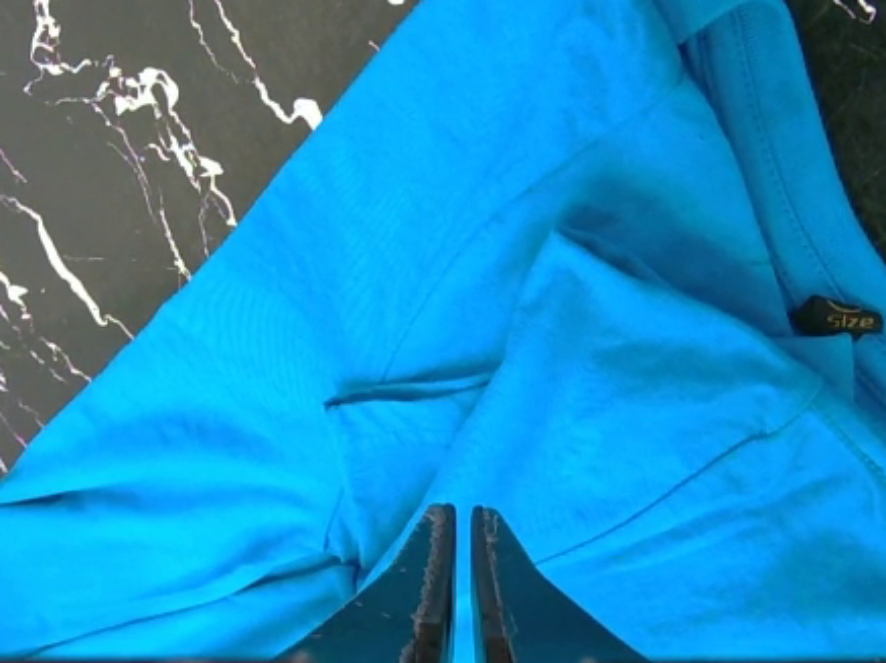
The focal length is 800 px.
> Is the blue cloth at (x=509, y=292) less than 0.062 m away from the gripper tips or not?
No
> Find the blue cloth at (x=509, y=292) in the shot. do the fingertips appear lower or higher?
Lower
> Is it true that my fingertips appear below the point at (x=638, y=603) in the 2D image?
No
